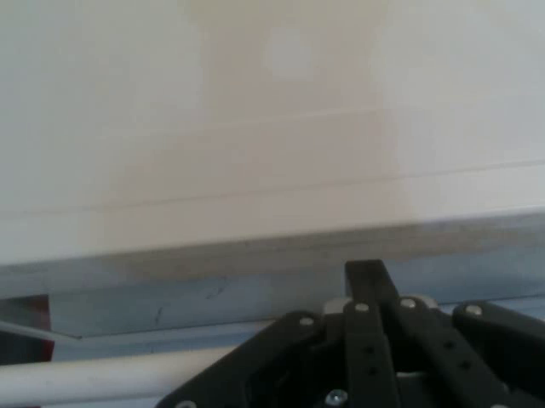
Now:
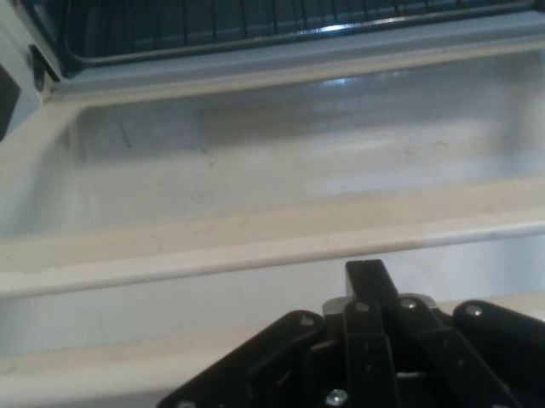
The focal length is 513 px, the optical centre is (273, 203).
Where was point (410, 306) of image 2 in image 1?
on the gripper
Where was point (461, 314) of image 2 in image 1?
on the gripper
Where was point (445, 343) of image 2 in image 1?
on the gripper
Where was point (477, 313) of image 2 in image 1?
on the gripper
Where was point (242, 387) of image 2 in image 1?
on the gripper
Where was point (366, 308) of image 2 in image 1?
on the gripper
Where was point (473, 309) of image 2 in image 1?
on the gripper
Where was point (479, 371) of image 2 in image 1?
on the gripper
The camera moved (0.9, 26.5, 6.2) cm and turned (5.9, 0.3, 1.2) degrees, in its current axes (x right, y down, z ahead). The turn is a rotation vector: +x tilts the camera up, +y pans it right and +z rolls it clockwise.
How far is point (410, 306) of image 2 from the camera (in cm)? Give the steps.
Same point in image 1: it moves with the camera, so can't triangulate
Depth by eye ≈ 13.6 cm
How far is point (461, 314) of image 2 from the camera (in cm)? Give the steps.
Same point in image 1: it moves with the camera, so can't triangulate
Depth by eye ≈ 13.2 cm
